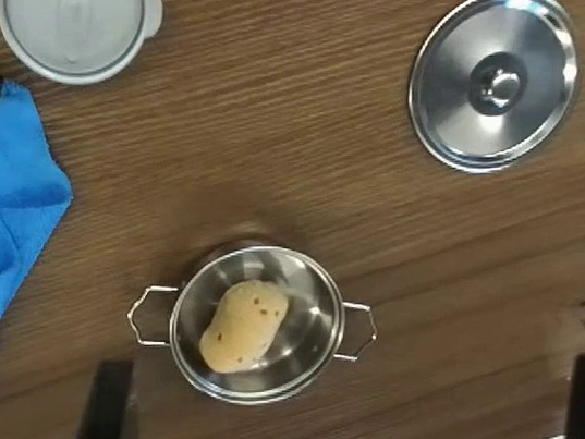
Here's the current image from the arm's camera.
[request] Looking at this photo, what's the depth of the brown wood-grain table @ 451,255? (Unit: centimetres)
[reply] 48.7 cm
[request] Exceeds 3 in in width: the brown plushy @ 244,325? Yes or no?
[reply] no
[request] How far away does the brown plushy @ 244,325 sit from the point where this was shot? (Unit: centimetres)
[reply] 46.1 cm
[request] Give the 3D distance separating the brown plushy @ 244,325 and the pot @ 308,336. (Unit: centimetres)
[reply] 4.8 cm
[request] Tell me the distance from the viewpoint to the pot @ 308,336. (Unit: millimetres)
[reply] 487 mm
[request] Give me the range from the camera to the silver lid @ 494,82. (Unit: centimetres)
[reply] 44.3 cm
